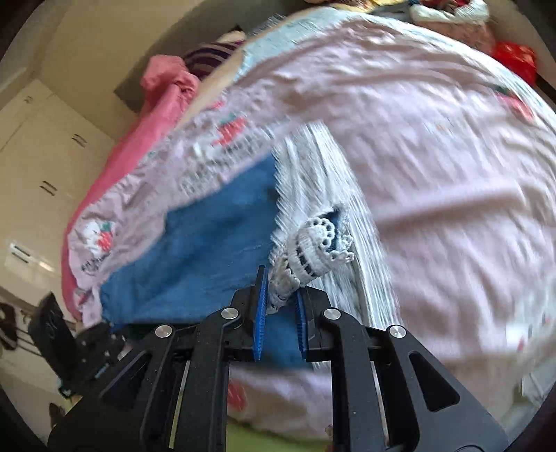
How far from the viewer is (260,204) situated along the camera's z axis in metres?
0.23

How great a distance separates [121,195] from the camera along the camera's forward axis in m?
0.58

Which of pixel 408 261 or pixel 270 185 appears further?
pixel 270 185

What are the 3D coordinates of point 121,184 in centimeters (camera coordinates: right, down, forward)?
(-53.8, -12.8, 58.8)

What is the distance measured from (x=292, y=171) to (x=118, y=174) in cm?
80.2

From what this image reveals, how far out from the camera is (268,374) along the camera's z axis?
0.15m

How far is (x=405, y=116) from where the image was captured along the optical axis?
17.3 cm

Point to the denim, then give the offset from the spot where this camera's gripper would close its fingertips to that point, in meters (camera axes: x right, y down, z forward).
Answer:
(209, 250), offset (-0.081, -0.002, 0.110)

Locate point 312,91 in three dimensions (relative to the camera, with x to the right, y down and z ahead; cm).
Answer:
(5.3, -20.0, 28.3)

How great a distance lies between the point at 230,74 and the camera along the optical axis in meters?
0.75

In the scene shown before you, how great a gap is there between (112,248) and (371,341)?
0.73 m

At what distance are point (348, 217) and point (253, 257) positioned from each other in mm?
94

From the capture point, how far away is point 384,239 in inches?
5.82

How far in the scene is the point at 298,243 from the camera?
9.4cm

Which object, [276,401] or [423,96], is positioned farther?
[423,96]

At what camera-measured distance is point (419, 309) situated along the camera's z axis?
11.2cm

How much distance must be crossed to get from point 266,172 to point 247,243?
8.7 centimetres

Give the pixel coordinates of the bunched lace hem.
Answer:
(312,243)

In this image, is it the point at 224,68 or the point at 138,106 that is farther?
the point at 138,106
